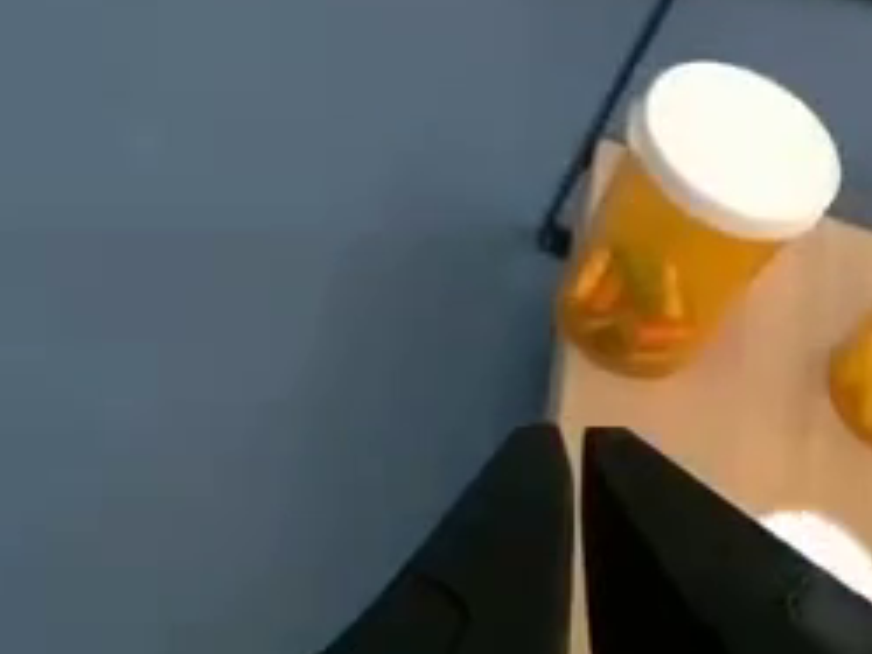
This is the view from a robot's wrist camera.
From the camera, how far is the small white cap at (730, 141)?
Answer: About 9 inches.
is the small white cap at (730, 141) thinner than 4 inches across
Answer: Yep.
